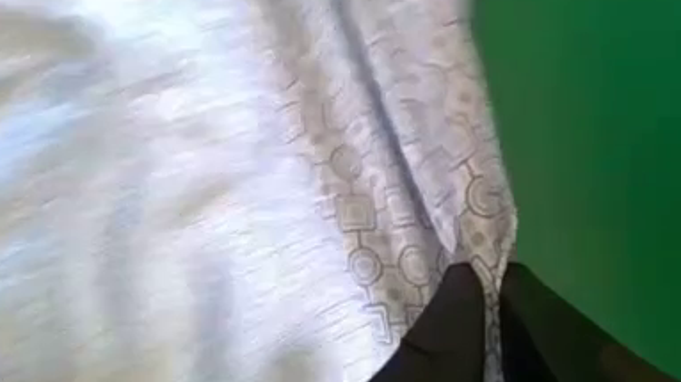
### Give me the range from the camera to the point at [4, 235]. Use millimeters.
202 millimeters

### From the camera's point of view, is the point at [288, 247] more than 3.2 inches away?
yes

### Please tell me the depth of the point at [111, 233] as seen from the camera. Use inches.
7.9 inches

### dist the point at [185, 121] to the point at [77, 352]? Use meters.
0.082 meters

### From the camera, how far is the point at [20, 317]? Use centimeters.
19.8 centimeters

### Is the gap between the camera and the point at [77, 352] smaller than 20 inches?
yes

